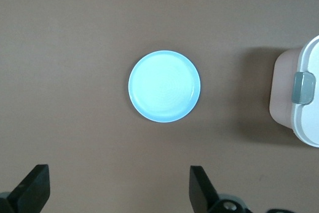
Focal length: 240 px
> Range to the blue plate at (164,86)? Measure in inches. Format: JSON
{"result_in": 24.8}
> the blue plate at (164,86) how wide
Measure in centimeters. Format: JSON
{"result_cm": 18.8}
